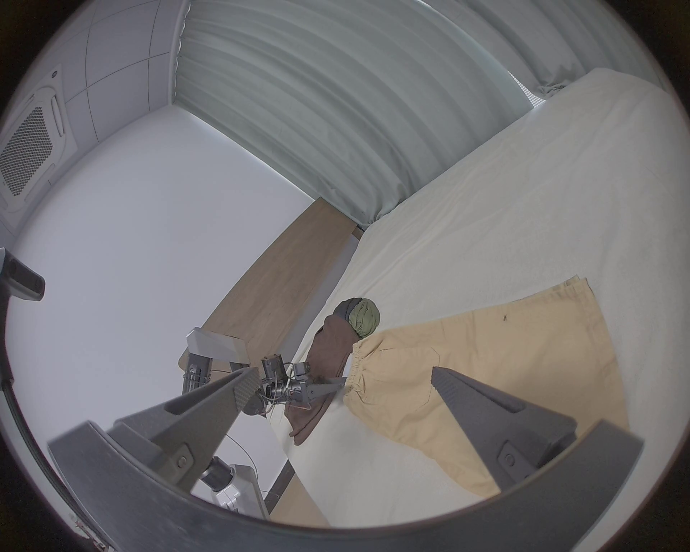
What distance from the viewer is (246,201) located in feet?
3.889

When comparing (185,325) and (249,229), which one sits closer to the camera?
(185,325)

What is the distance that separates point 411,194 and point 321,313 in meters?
0.959

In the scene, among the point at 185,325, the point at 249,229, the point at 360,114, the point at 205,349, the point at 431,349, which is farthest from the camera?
the point at 249,229

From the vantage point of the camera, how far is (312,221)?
134.0cm

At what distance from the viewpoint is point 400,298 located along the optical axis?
534 mm

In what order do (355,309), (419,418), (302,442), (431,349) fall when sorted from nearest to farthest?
(419,418)
(431,349)
(302,442)
(355,309)

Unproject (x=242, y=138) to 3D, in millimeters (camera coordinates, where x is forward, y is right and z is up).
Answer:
(1216, -850, 1159)

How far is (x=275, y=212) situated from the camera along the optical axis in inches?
49.92

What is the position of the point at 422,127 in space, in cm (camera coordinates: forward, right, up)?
(81.2, 43.2, 82.8)

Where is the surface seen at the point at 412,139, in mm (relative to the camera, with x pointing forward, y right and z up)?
(893, 396, 796)

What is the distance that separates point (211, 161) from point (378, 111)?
1288 millimetres

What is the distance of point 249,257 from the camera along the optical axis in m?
1.076

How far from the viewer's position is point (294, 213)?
135.0 cm

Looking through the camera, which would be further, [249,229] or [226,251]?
[249,229]

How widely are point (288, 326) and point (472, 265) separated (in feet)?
3.059

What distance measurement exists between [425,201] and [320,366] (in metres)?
0.890

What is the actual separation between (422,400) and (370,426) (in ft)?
0.379

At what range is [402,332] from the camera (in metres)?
0.362

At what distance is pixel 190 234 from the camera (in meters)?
0.928

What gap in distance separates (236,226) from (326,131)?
865 millimetres

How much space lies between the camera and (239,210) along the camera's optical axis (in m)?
1.142

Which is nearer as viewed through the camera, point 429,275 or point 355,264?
point 429,275
